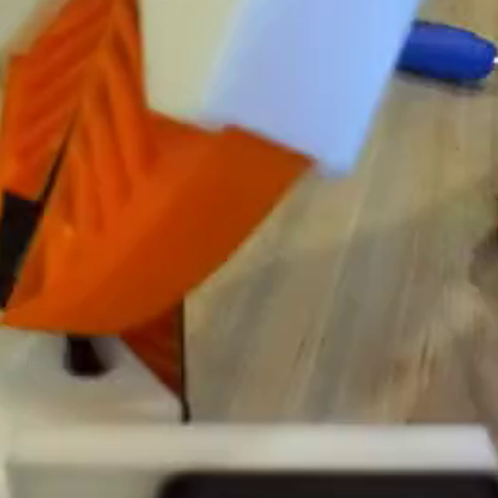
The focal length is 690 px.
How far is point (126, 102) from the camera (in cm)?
13.3
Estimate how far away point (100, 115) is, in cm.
13.9
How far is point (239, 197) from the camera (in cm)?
12.1
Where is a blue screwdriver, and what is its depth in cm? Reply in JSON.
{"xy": [451, 54], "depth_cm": 59.2}
